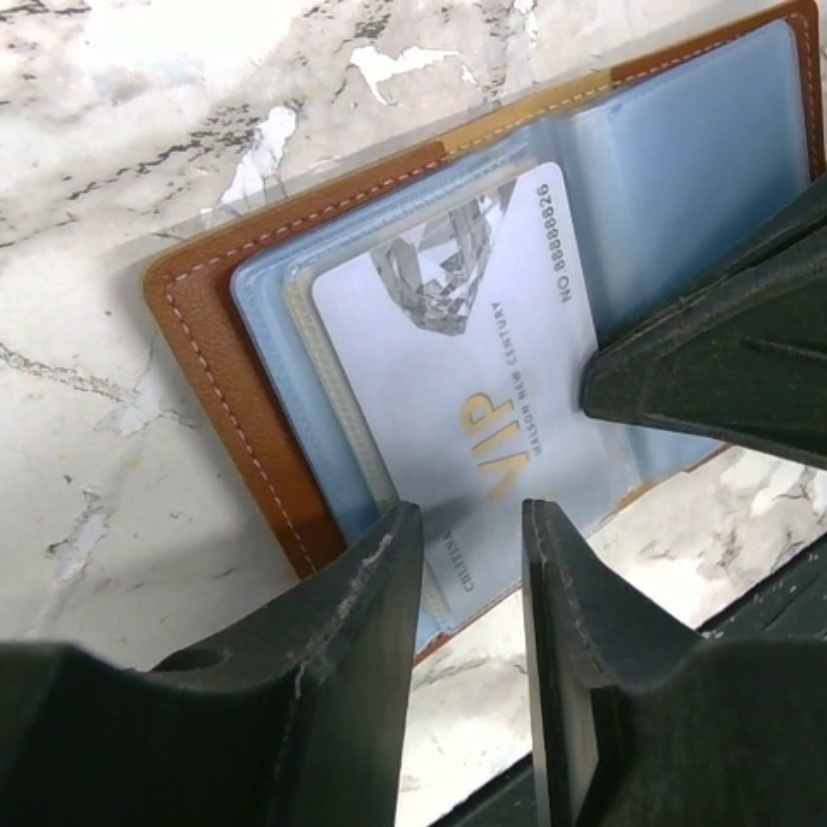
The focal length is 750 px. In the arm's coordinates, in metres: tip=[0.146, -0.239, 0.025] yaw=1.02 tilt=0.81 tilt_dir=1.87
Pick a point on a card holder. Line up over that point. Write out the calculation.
Card holder: at (211, 373)
Spot straight below the gripper: (454, 504)
Gap right in the picture ≈ -0.045 m
Gap up in the picture ≈ 0.033 m
Picture right, in the arm's axes = (cos(yaw), sin(yaw)) = (cos(1.02), sin(1.02)) = (0.523, 0.852)
Picture up, in the arm's axes = (-sin(yaw), cos(yaw)) = (-0.852, 0.523)
Move = gap right * picture right + gap up * picture up = -0.045 * (0.523, 0.852) + 0.033 * (-0.852, 0.523) = (-0.052, -0.021) m
New position = tip + move = (0.146, -0.239) + (-0.052, -0.021) = (0.094, -0.260) m
Length of the move = sqrt((-0.052)^2 + (-0.021)^2) = 0.056 m
Lined up before moving (within 0.02 m)? 0.056 >= 0.02, so no
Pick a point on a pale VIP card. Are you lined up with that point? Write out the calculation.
Pale VIP card: at (464, 378)
Spot straight below the gripper: (454, 504)
Gap right in the picture ≈ 0.001 m
Gap up in the picture ≈ 0.027 m
Picture right, in the arm's axes = (cos(yaw), sin(yaw)) = (cos(1.02), sin(1.02)) = (0.523, 0.852)
Picture up, in the arm's axes = (-sin(yaw), cos(yaw)) = (-0.852, 0.523)
Move = gap right * picture right + gap up * picture up = 0.001 * (0.523, 0.852) + 0.027 * (-0.852, 0.523) = (-0.022, 0.015) m
New position = tip + move = (0.146, -0.239) + (-0.022, 0.015) = (0.124, -0.224) m
Length of the move = sqrt((-0.022)^2 + 0.015^2) = 0.027 m
Lined up (within 0.02 m)? 0.027 >= 0.02, so no
